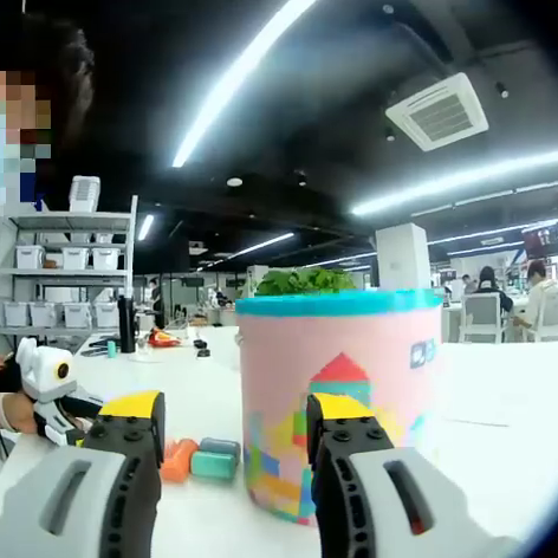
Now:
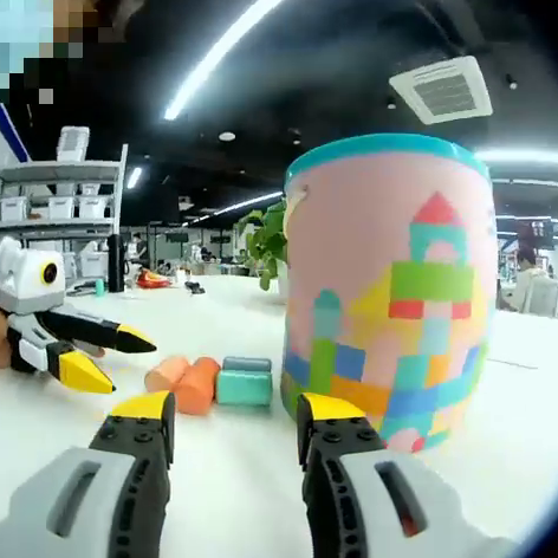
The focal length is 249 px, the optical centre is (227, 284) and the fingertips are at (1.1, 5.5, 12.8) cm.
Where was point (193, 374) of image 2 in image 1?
[176, 452]
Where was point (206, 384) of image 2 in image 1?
[183, 462]
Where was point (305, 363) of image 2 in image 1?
[249, 457]
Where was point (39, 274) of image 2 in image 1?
[54, 372]
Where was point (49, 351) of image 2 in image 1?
[68, 436]
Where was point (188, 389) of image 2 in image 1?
[169, 468]
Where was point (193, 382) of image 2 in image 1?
[174, 460]
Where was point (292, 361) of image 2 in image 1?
[245, 452]
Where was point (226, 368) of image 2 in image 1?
[201, 449]
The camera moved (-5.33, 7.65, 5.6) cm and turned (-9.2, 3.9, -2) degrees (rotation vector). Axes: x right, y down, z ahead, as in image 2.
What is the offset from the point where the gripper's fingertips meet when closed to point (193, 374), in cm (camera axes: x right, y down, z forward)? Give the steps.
In image 1: (176, 452)
Lens distortion: too large to triangulate
Estimated depth ≈ 19.5 cm
Right of the camera ≈ -2.9 cm
Down from the camera ≈ 7.4 cm
Offset = (right, down, depth) − fingertips = (-2.9, 7.4, 19.5) − (1.1, 5.5, 12.8) = (-4.0, 1.9, 6.7) cm
If I closed now, would that point be between the fingertips? no
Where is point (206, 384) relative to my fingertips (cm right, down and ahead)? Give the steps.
In image 1: (183, 462)
Lens distortion: too large to triangulate
Estimated depth ≈ 18.3 cm
Right of the camera ≈ -1.7 cm
Down from the camera ≈ 7.8 cm
Offset = (right, down, depth) − fingertips = (-1.7, 7.8, 18.3) − (1.1, 5.5, 12.8) = (-2.8, 2.3, 5.5) cm
If I closed now, would that point be between the fingertips? no
